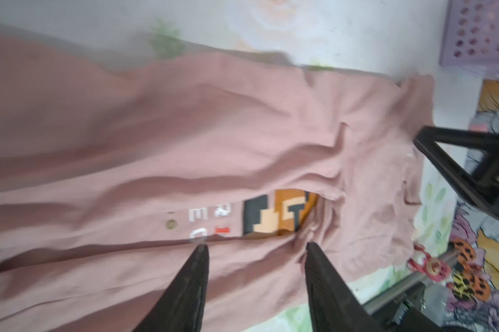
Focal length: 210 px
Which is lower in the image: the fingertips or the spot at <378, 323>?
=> The spot at <378, 323>.
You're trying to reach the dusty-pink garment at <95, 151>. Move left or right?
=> Left.
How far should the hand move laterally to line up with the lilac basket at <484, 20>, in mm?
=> Right: 333 millimetres.
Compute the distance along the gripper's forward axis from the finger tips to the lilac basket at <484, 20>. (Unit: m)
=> 0.279 metres.
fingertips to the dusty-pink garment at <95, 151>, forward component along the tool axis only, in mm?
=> 52 millimetres.
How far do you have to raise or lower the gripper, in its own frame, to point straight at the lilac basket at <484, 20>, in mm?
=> Up: 92 millimetres.
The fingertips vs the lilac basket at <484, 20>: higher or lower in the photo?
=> Lower.
